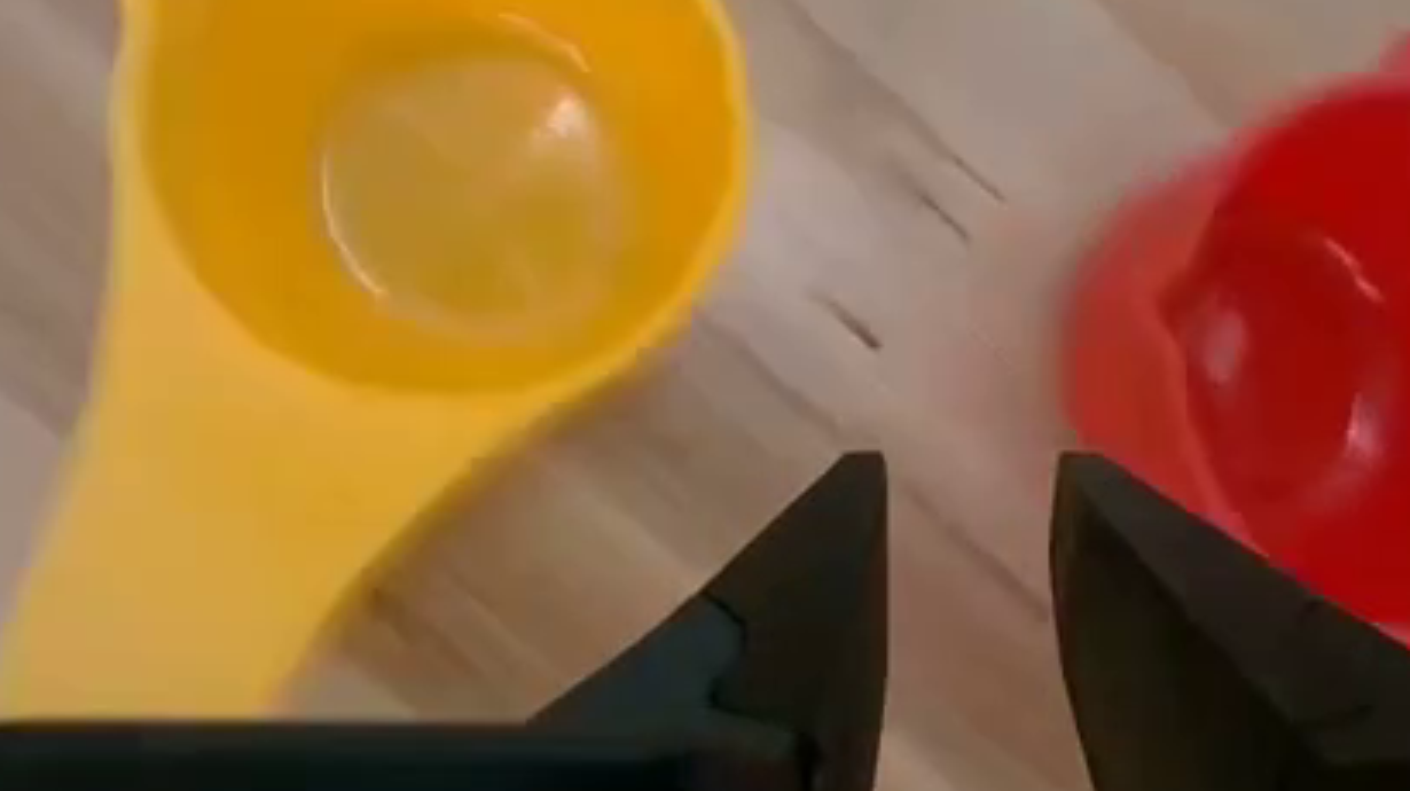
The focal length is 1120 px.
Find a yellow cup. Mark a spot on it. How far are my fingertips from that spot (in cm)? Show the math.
Where the fingertips would meet: pixel (979, 501), depth ≈ 10.9 cm
Yellow cup: pixel (431, 111), depth ≈ 17.9 cm
Forward = object depth − fingertip depth = 17.9 − 10.9 = 7.0 cm
Right of the fingertips ≈ -8.1 cm
Down from the fingertips ≈ -5.0 cm
Total distance = √(forward² + right² + down²) = √(7.0² + (-8.1)² + (-5.0)²) = 11.8 cm
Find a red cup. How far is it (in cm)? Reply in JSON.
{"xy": [1356, 324], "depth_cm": 20.8}
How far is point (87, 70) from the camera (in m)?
0.17
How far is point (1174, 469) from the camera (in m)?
0.17
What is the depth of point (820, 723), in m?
0.06
